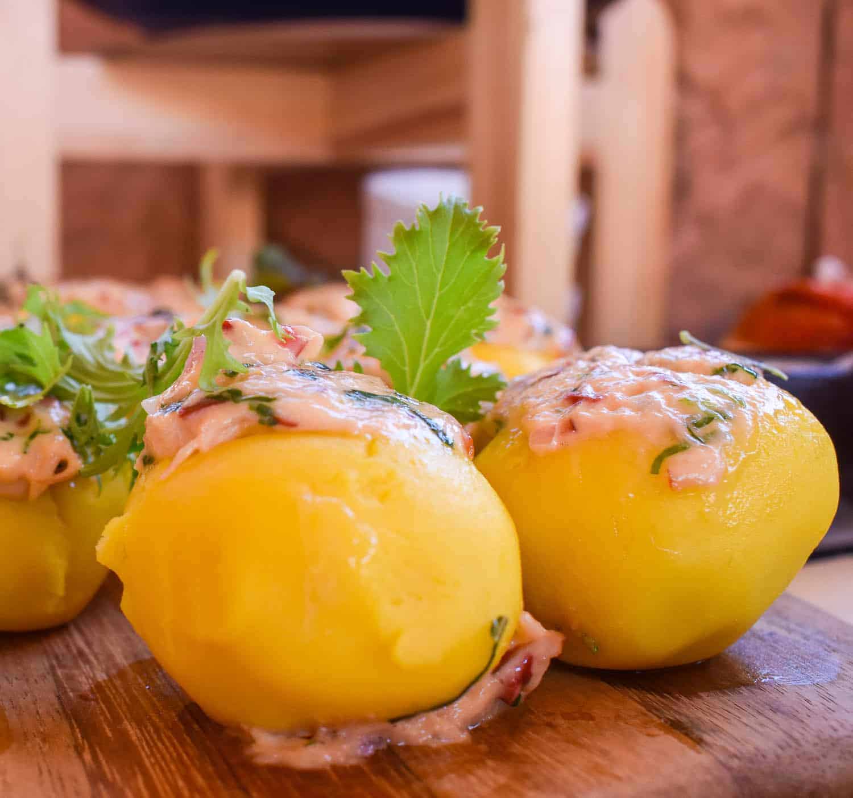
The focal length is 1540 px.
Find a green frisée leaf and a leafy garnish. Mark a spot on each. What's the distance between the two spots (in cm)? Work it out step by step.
Green frisée leaf: pixel (431, 302), depth: about 23.4 cm
Leafy garnish: pixel (112, 375), depth: about 25.0 cm
Offset across the image: about 5.3 cm
Depth offset = 25.0 - 23.4 = 1.6 cm
Straight-line distance = sqrt(offset across the image^2 + depth offset^2) = sqrt(5.3^2 + 1.6^2) = 5.5 cm
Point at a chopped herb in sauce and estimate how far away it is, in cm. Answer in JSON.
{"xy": [496, 643], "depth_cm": 20.3}
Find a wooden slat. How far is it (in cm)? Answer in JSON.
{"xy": [189, 112], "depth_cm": 60.5}
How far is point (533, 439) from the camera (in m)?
0.227
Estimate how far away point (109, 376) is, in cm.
25.0
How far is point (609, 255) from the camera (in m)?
0.612
